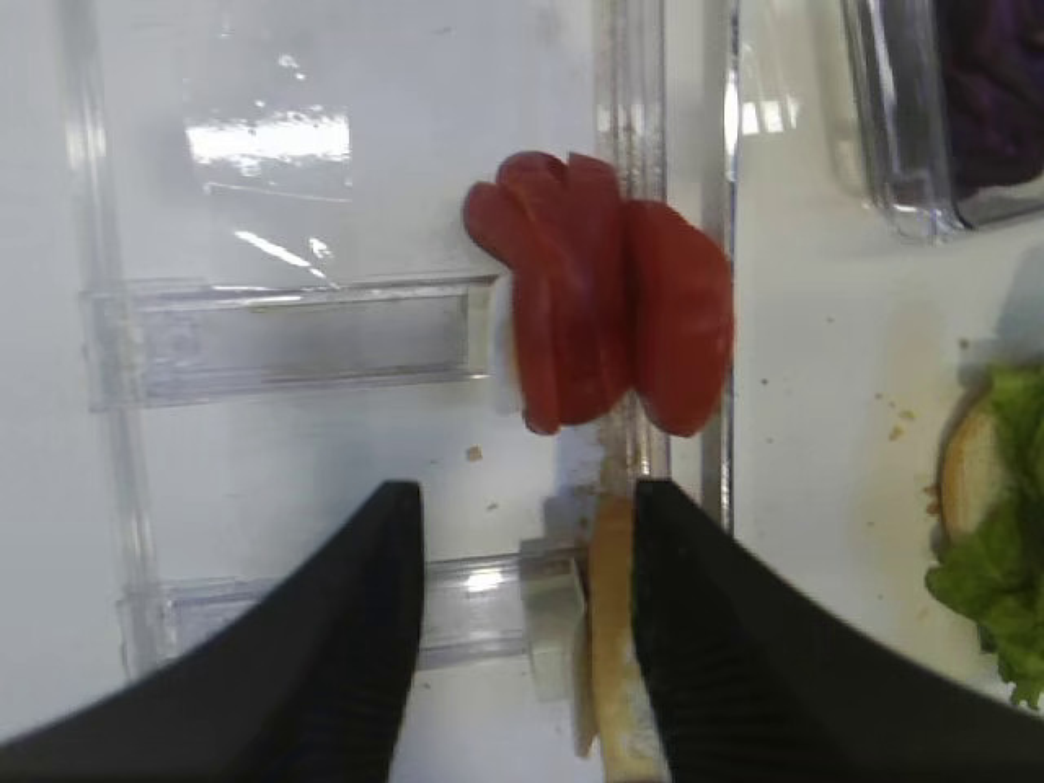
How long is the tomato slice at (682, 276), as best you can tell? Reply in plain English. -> Measured end to end, the tomato slice at (682, 276) is approximately 2.3 inches.
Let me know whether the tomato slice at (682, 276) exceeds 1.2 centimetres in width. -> Yep.
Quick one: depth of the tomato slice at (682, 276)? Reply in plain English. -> The tomato slice at (682, 276) is at a depth of 7.7 inches.
